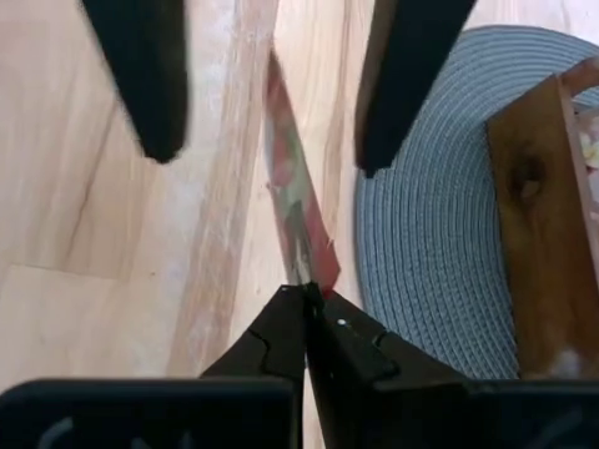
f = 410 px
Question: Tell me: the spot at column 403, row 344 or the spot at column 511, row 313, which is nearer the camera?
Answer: The spot at column 403, row 344

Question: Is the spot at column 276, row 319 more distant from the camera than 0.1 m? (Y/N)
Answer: N

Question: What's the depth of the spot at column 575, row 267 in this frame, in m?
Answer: 0.217 m

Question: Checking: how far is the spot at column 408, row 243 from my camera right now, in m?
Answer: 0.221 m

